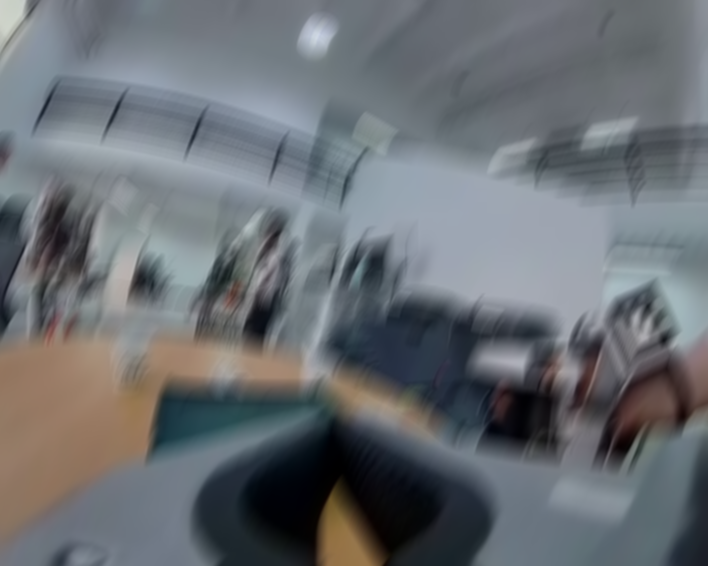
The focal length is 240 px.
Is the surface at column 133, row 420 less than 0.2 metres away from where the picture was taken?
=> No
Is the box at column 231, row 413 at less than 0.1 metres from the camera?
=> No
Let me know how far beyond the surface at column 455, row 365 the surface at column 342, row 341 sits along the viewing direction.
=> 0.39 metres
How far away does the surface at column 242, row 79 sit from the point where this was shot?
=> 3.65 metres
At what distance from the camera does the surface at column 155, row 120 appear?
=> 2.89 metres
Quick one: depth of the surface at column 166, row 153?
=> 3.04 metres
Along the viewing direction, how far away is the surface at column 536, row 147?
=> 5.55 metres
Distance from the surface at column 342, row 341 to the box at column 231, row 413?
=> 1.09 metres
